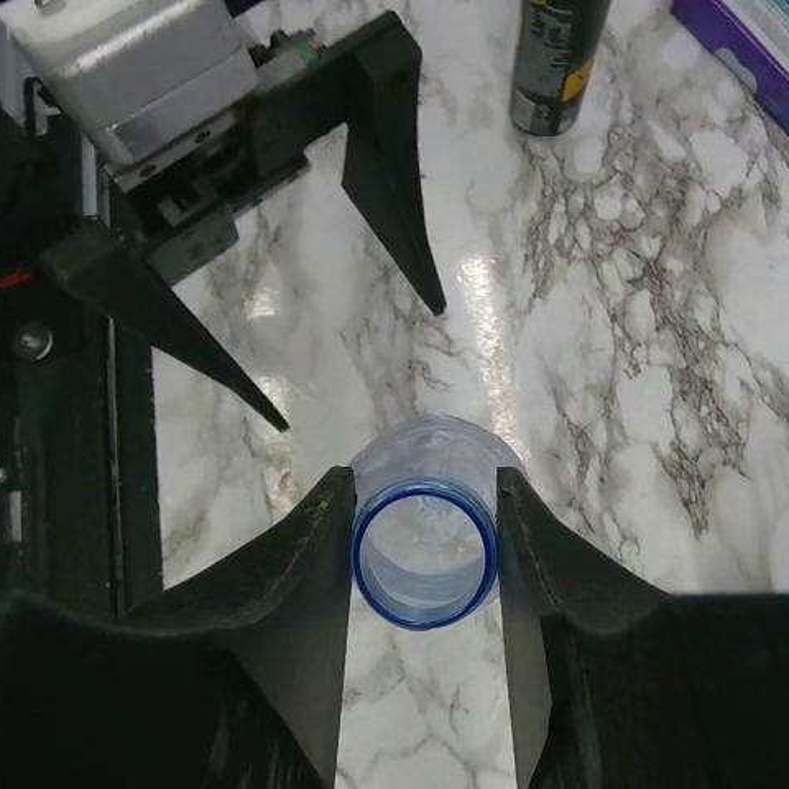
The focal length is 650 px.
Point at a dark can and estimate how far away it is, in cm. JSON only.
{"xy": [558, 66], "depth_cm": 42.5}
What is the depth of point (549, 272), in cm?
49.0
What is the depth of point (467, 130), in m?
0.51
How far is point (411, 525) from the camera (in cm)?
14.0
